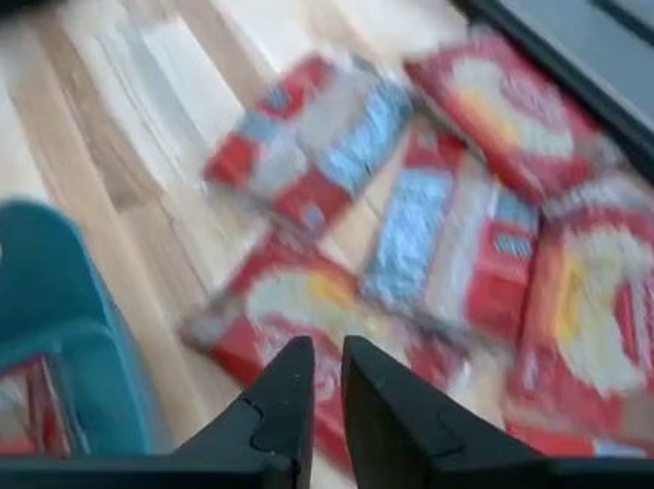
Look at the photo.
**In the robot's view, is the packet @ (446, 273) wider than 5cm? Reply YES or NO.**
YES

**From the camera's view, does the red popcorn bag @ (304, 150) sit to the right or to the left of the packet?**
left

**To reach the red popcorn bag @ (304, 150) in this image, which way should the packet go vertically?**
up

